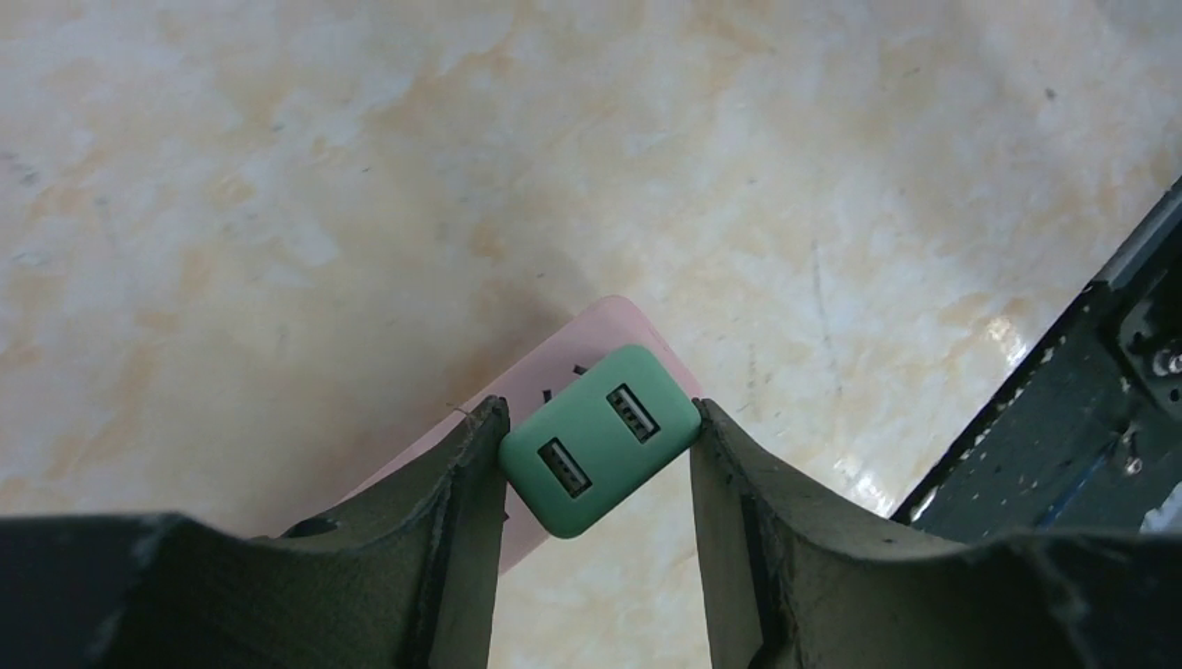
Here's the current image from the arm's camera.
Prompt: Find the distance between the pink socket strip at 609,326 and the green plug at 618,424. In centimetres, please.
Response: ~5.3 centimetres

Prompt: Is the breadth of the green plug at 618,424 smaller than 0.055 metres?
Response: yes

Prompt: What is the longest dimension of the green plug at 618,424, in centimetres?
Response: ~4.0 centimetres

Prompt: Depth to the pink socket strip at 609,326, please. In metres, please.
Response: ~0.176 metres

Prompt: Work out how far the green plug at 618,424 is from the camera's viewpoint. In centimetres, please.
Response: ~12.8 centimetres

